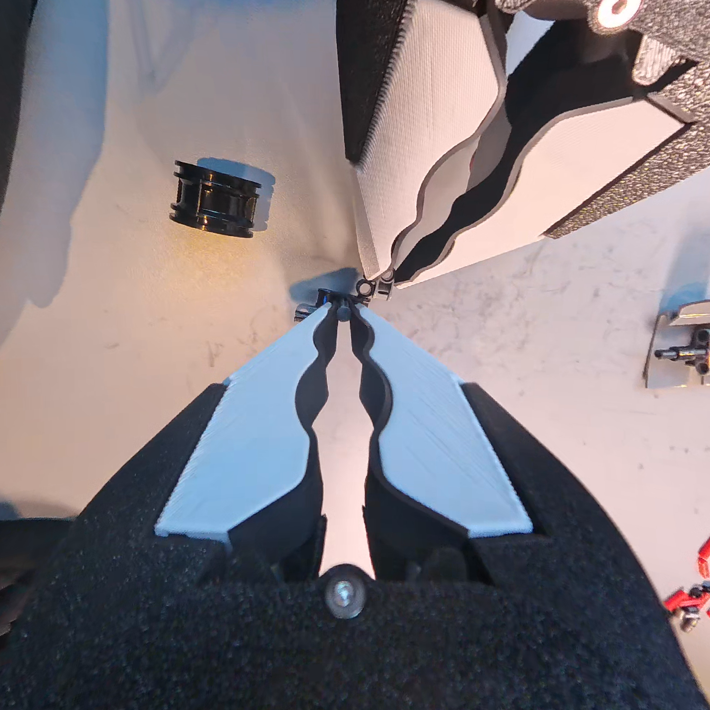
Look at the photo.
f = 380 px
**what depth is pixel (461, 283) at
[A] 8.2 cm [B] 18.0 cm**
B

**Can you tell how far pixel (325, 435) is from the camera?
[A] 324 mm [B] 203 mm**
B

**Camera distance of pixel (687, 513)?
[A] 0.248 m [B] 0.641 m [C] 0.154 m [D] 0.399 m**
A

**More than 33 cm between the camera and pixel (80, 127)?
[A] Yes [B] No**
B

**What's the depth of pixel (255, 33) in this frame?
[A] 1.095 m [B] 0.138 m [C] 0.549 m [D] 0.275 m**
B

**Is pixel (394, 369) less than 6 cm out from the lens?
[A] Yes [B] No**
B

